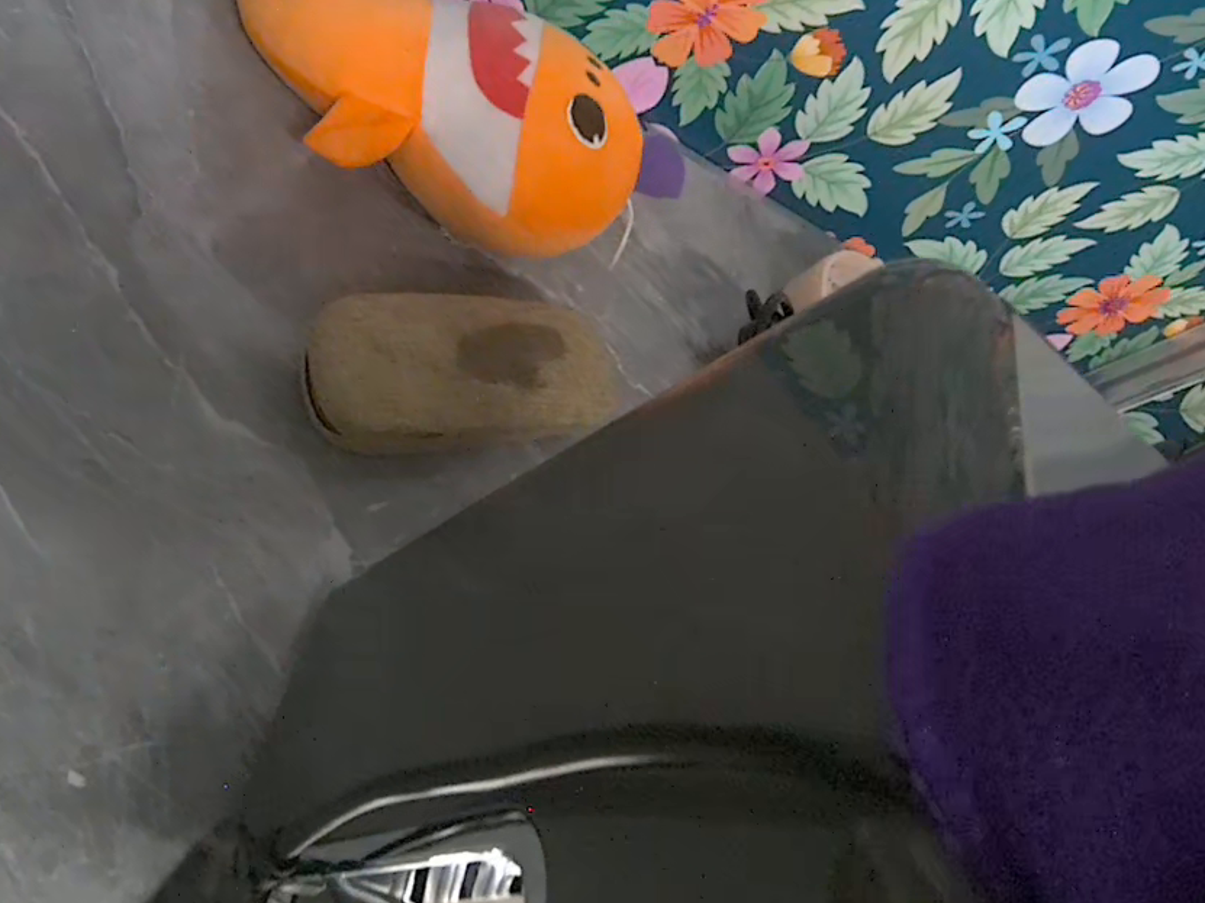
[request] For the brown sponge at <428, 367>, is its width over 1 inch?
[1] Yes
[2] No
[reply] 1
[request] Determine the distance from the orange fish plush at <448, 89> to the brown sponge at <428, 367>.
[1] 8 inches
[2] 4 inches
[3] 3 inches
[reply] 2
